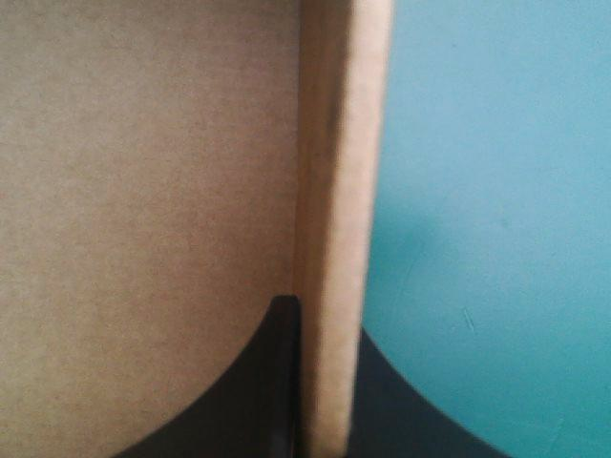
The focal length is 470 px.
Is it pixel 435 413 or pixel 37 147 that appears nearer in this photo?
pixel 435 413

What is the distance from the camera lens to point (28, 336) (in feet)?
0.505

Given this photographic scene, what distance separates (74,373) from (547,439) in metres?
0.164

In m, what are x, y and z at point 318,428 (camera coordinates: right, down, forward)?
(0.002, 0.031, 0.066)

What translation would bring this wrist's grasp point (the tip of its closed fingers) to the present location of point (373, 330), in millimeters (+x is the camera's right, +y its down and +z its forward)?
(22, 10, 40)

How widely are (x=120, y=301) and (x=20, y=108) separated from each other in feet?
0.215

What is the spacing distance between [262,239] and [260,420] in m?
0.085

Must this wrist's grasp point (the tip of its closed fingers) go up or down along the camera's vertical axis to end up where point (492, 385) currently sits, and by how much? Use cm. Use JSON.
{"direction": "down", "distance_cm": 3.0}

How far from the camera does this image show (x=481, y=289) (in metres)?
0.159

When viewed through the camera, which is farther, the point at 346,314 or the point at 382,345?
the point at 382,345

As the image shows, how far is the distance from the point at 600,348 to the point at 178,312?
0.143 m

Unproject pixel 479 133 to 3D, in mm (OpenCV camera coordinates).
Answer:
(55, -23, 150)

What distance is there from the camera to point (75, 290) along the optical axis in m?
0.151

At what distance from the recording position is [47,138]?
0.142 meters

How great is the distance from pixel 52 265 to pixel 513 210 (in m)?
0.148

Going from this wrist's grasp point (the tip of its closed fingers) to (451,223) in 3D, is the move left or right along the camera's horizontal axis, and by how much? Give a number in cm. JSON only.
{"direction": "right", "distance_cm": 4.7}

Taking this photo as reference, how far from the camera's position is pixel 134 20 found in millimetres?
137

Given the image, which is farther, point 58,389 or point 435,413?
point 58,389

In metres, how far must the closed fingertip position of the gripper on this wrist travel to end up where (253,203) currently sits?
0.045

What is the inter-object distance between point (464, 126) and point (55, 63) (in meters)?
0.124

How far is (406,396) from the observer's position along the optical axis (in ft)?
0.251

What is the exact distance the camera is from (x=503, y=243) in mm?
156

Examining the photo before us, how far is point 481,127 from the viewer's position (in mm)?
150

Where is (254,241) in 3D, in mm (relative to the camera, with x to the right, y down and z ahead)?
(-16, 11, 150)

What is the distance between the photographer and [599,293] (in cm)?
15.8
